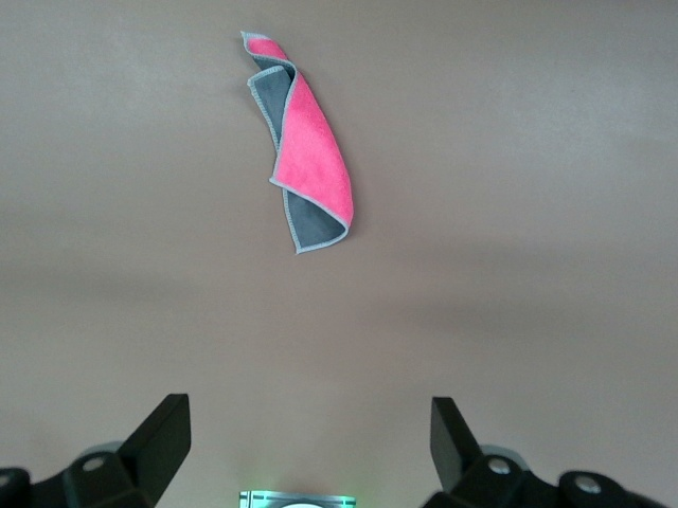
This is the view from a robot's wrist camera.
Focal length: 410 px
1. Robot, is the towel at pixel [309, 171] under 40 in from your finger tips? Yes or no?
yes
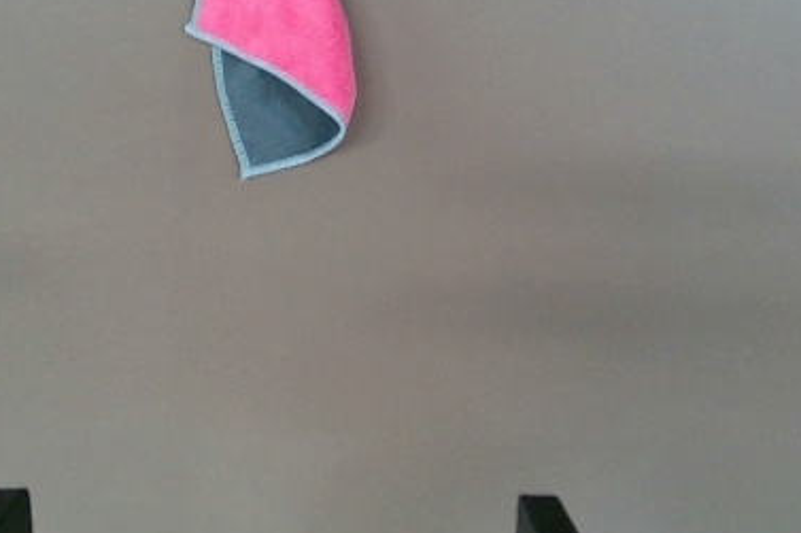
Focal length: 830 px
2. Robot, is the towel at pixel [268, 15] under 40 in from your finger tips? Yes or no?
yes
